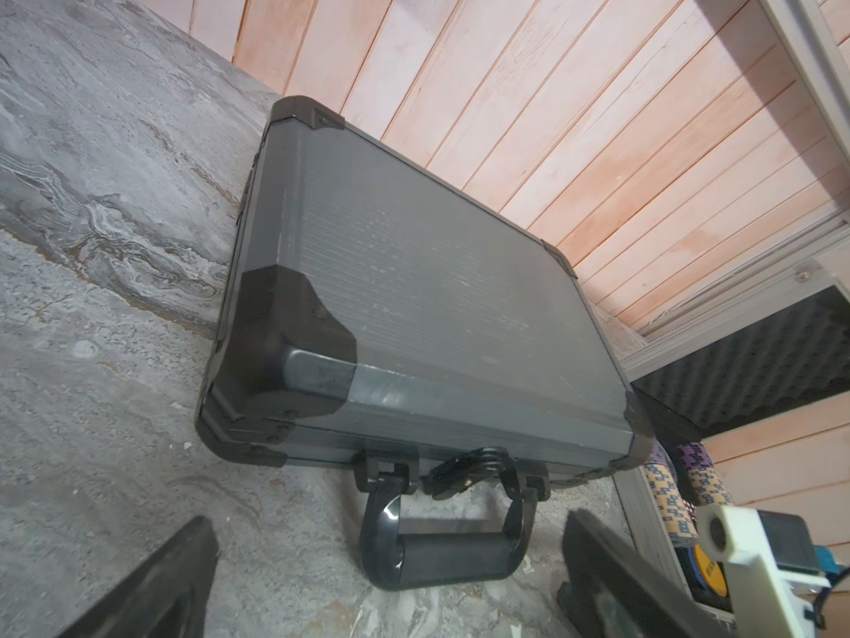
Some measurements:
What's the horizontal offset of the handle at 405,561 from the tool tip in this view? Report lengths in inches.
0.3 inches right.
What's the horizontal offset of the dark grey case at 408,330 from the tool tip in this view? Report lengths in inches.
0.3 inches right.
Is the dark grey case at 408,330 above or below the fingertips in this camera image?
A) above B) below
A)
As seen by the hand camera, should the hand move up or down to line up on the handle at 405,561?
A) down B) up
A)
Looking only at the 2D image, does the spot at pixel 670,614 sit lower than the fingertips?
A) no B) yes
B)
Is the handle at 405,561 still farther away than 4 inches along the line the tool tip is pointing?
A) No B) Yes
A)
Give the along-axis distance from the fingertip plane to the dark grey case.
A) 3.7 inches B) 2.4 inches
A)
